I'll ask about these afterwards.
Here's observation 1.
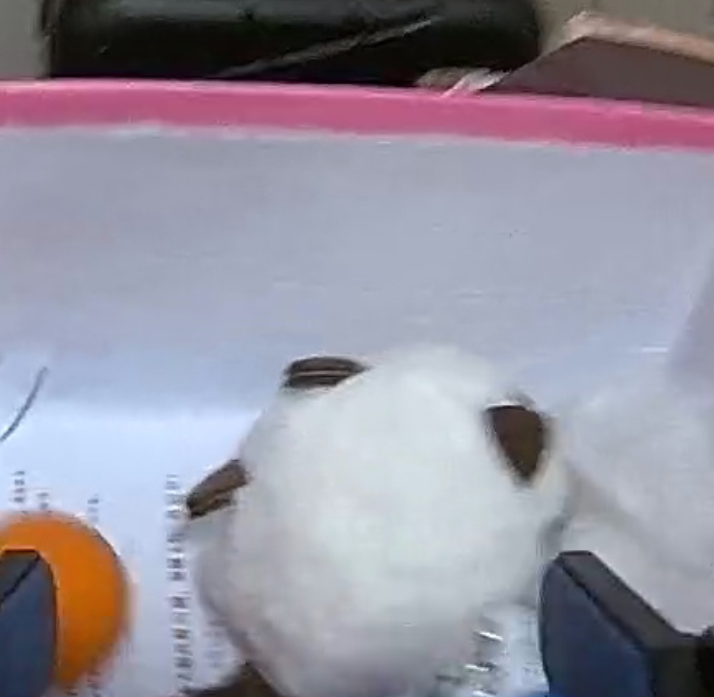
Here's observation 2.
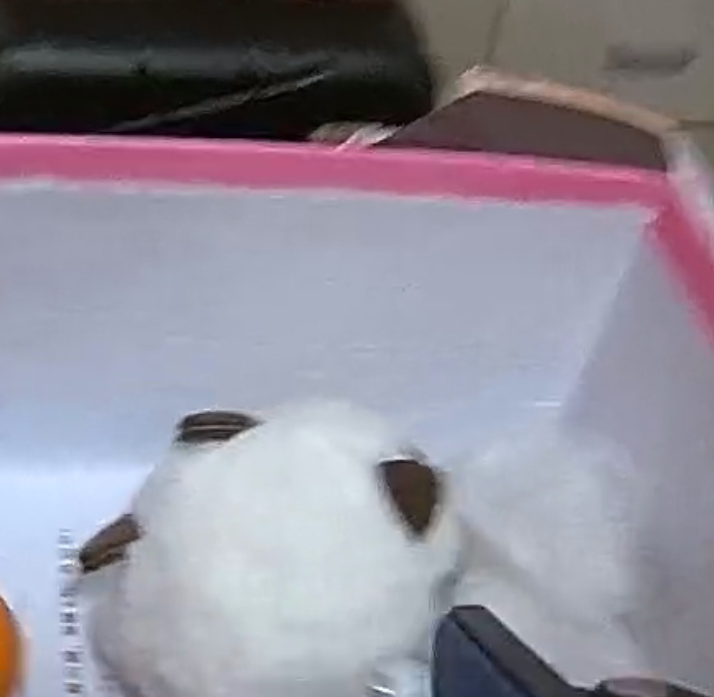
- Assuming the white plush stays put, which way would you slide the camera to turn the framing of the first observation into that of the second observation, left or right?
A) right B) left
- A
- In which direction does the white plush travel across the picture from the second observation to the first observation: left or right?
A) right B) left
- A
